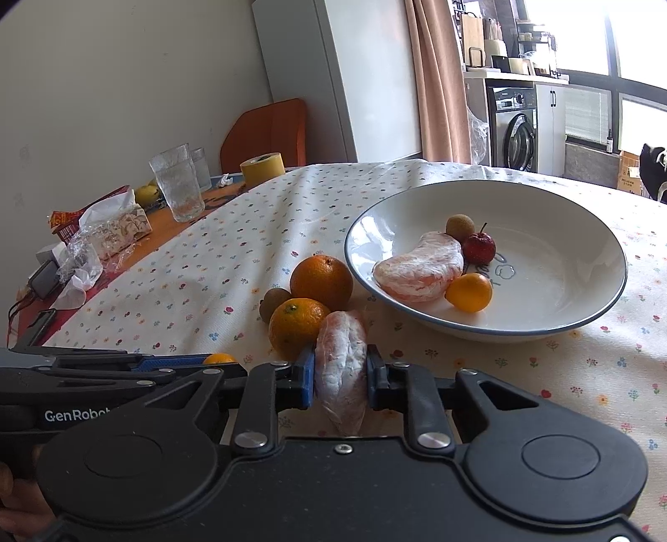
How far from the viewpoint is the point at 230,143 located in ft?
3.98

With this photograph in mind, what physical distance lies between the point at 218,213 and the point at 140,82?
1.03 metres

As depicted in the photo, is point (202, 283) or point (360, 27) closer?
point (202, 283)

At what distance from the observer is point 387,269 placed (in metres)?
0.19

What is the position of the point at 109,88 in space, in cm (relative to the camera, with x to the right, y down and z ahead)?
(-90.1, -72.9, 83.9)

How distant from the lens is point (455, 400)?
0.265 feet

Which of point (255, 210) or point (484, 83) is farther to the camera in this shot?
point (484, 83)

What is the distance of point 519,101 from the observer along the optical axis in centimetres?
135.1

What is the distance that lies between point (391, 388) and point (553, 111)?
8.126 feet

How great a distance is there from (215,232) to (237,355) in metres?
0.24

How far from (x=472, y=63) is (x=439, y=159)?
72.1cm

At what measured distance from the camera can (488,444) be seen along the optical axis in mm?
50

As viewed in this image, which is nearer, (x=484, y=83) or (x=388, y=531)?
(x=388, y=531)

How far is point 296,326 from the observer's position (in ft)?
0.55

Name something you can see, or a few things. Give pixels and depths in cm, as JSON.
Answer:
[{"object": "peeled pink citrus segment", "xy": [342, 332], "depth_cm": 12.7}, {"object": "orange chair", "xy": [266, 130], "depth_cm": 113.1}, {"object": "small orange fruit", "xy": [468, 292], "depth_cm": 17.2}, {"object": "brown fruit", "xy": [460, 226], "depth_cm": 23.3}, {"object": "white blue-rimmed bowl", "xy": [556, 233], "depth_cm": 20.8}, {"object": "yellow tape roll", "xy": [262, 166], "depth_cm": 52.7}]

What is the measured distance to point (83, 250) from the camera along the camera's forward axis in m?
0.38

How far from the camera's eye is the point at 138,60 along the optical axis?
86.3 cm

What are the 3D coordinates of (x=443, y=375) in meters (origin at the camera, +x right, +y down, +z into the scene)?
(0.058, 0.056, 0.152)
